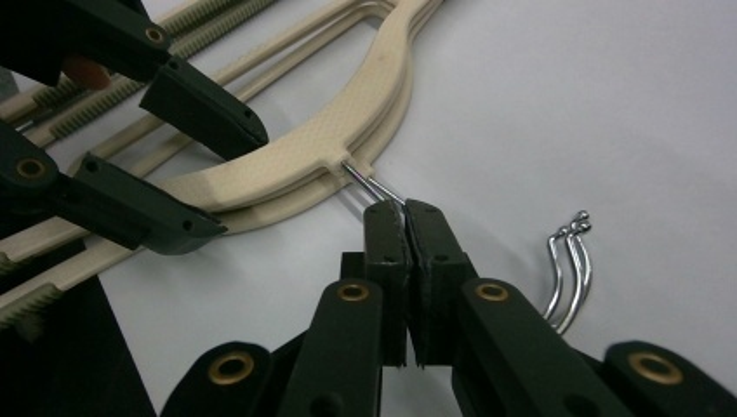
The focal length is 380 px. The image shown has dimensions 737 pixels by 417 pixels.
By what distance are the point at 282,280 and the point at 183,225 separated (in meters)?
0.034

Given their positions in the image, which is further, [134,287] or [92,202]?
[134,287]

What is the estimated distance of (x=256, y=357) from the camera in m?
0.056

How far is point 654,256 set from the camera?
0.365ft

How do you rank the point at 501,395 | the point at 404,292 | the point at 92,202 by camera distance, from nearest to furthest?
the point at 501,395 → the point at 404,292 → the point at 92,202

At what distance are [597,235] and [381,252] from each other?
80mm

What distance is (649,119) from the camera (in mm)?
136

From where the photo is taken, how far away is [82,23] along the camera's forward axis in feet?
0.363

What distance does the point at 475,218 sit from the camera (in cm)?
12.4

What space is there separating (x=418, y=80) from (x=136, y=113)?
0.125m

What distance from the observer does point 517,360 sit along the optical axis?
0.052 meters

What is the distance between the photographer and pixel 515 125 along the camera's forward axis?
141 millimetres

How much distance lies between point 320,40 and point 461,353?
15.4 cm

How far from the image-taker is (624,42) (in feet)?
0.516

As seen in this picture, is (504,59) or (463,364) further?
(504,59)

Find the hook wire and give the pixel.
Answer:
[365,183]

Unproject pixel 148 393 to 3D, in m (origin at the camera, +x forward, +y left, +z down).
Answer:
(0.108, 0.063, 0.053)

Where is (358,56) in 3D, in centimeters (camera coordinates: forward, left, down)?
(17.0, 0.4, -6.9)
